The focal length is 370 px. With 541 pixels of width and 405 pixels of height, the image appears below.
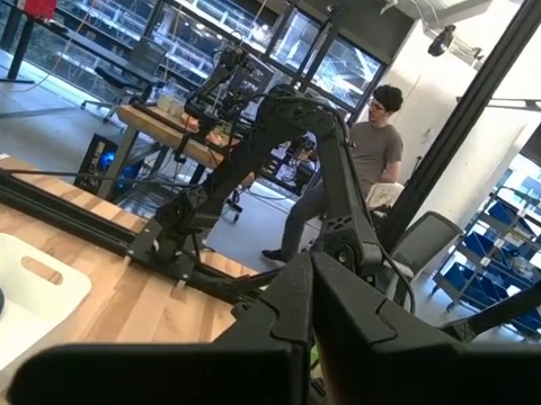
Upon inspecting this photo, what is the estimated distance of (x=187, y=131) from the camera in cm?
197.0

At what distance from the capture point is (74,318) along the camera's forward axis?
49.7 cm

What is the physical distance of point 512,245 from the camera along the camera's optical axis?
426.2cm

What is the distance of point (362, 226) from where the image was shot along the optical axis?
478mm

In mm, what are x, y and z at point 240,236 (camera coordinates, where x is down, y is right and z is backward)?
(312, -268, -3323)

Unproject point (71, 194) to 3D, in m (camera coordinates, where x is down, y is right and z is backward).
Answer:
(-0.018, -0.425, -0.789)

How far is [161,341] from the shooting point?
0.54 meters

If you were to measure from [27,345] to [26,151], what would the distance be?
118.41 inches

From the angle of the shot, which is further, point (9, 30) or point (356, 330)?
point (9, 30)

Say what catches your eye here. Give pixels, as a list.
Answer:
- person (374, 134)

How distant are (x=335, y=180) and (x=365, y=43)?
4.46 meters

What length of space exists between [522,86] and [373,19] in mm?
1844

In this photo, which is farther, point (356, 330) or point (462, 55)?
point (462, 55)

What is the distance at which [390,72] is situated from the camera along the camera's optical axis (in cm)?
437.2

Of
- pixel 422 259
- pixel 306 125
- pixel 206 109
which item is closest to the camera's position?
pixel 306 125

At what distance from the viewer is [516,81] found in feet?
11.34

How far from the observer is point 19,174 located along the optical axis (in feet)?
2.45

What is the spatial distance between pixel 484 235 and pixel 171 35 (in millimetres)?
4372
